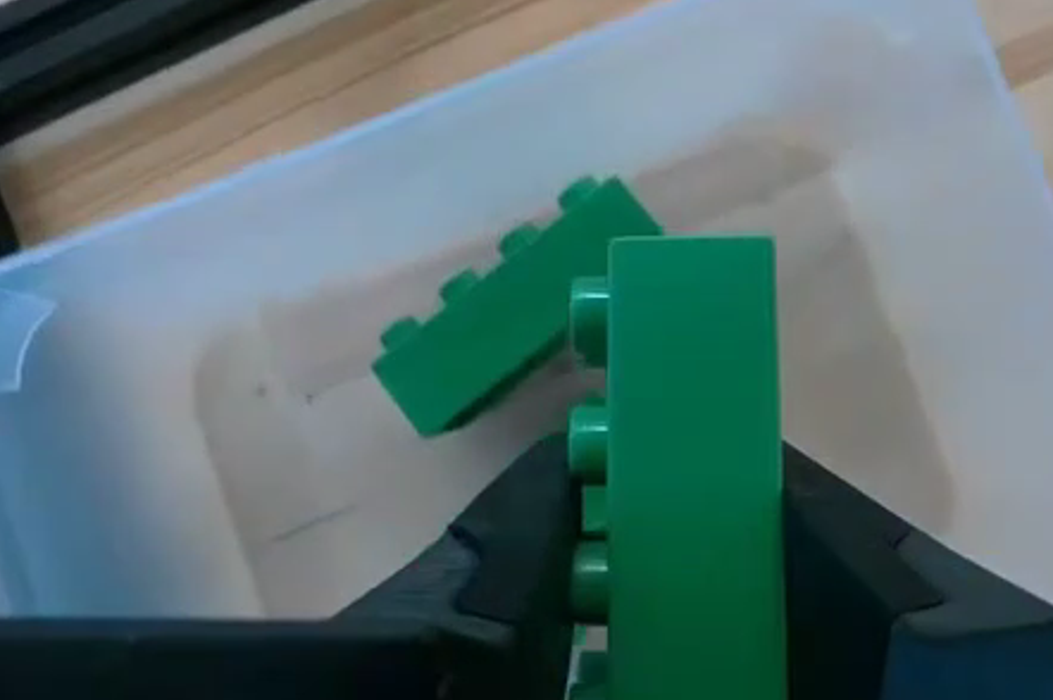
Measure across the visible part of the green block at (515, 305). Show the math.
Real span ≈ 6.4 cm
Endpoints: (396, 400), (641, 207)
Span in the image = √((641 − 396)² + (400 − 207)²) = 312 px
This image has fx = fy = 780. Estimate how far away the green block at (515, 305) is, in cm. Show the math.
Depth = focal length × real span / span in the image = 780 × 6.4 / 312 = 16.0 cm
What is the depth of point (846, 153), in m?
0.19
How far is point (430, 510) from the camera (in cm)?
18.7
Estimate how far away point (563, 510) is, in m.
0.08
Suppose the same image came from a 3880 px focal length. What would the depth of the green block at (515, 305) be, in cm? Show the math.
Depth = focal length × real span / span in the image = 3880 × 6.4 / 312 = 79.6 cm
